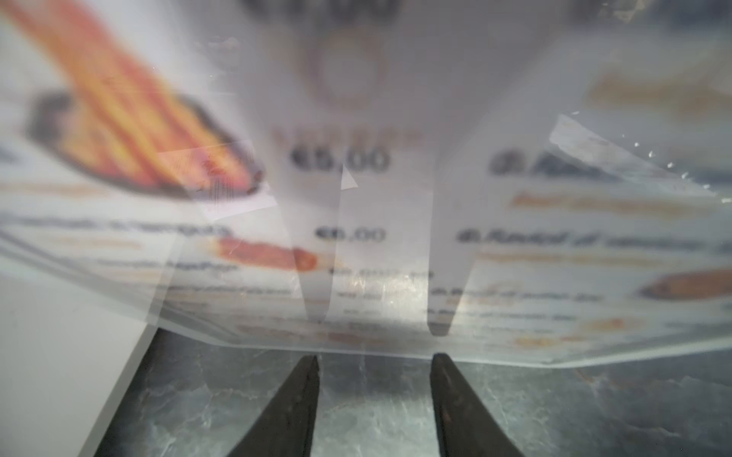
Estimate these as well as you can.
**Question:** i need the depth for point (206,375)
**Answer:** around 13 centimetres

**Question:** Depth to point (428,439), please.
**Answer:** around 12 centimetres

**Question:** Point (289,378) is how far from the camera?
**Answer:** around 8 centimetres

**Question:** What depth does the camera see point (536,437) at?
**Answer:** around 12 centimetres

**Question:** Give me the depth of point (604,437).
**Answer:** around 12 centimetres

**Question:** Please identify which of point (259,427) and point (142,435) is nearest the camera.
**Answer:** point (259,427)

